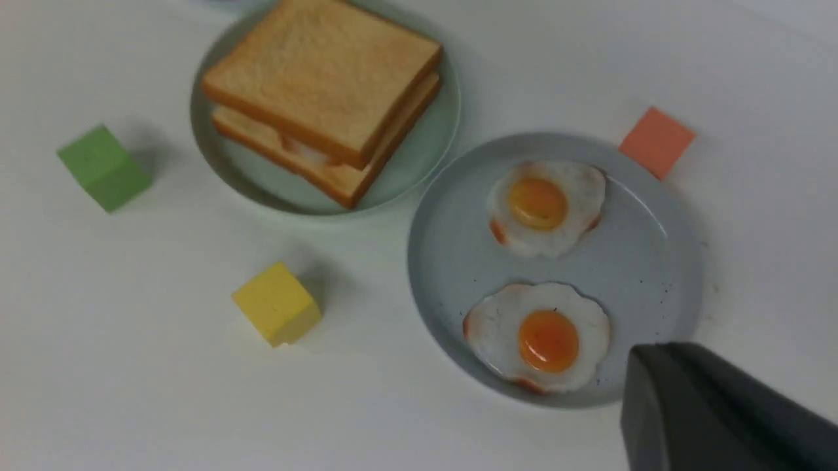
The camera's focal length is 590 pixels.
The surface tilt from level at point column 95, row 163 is 1 deg.
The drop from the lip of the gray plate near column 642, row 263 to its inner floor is 0.015 meters.
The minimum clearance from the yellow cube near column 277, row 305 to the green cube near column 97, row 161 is 0.114 meters.
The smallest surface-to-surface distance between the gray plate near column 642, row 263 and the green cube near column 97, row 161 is 0.180 meters.
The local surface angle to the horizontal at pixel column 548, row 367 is 16 deg.
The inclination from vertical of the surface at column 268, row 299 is 89 deg.
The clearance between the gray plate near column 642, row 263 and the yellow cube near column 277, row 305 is 0.058 meters.
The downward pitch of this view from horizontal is 66 deg.
